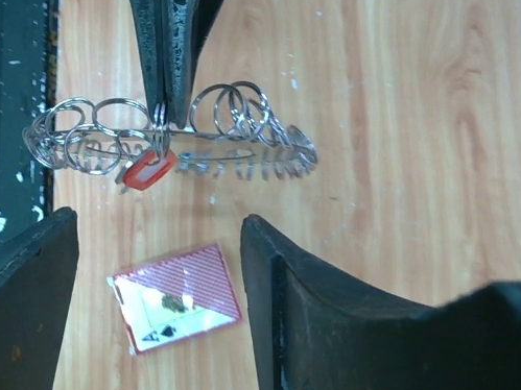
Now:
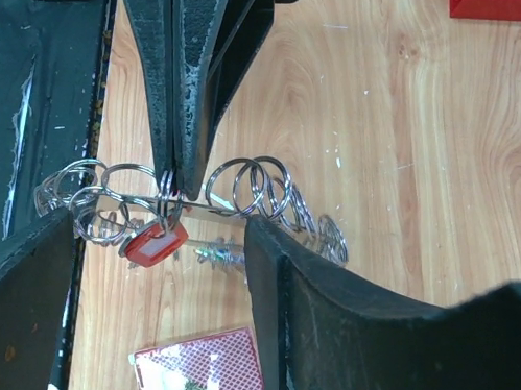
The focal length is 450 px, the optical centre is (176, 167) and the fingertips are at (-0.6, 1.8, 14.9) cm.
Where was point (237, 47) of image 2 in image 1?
out of view
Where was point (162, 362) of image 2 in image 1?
[139, 281]
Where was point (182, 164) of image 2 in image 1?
[172, 96]
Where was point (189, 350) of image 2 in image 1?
[163, 268]
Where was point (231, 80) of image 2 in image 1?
[209, 14]
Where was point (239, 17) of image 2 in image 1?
out of view
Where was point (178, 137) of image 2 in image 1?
[167, 72]
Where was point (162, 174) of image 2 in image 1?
[155, 107]
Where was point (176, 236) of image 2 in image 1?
[167, 160]
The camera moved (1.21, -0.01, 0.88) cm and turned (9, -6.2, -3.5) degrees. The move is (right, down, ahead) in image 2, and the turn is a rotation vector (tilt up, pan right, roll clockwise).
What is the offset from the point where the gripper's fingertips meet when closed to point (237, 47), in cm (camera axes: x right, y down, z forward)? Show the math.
Match in image 1: out of view, so can't triangulate
Depth ≈ 16.0 cm
Right of the camera = (x - centre x) × depth / focal length = (237 - 176) × 16.0 / 450 = 2.2 cm
Down from the camera = (y - centre y) × depth / focal length = (47 - 167) × 16.0 / 450 = -4.3 cm
From the fingertips = (right, down, depth) - fingertips = (2.2, -4.3, 16.0) - (-0.6, 1.8, 14.9) = (2.8, -6.1, 1.1) cm
If I closed now, would that point be between the fingertips? no
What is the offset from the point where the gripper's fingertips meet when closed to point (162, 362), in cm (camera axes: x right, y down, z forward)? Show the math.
Match in image 1: (139, 281)
Lens distortion: small
Corrected for the turn = (139, 281) rotated by (-9, 6.2, 3.5) degrees = (178, 358)
Disparity in x = 178 - 162 = 16 px
Pixels from centre = 178 - 176 = 2 px
Depth = (focal length × move right - pixels from centre × move ahead) / disparity = (450 × 1.21 - 2 × 0.88) / 16 = (544.5 - 1.76) / 16 = 542.74 / 16 = 33.9 cm
Right of the camera = (x - centre x) × depth / focal length = (162 - 176) × 33.9 / 450 = -1.1 cm
Down from the camera = (y - centre y) × depth / focal length = (362 - 167) × 33.9 / 450 = 14.7 cm
From the fingertips = (right, down, depth) - fingertips = (-1.1, 14.7, 33.9) - (-0.6, 1.8, 14.9) = (-0.5, 12.9, 19.0) cm
If I closed now, would that point be between the fingertips? no
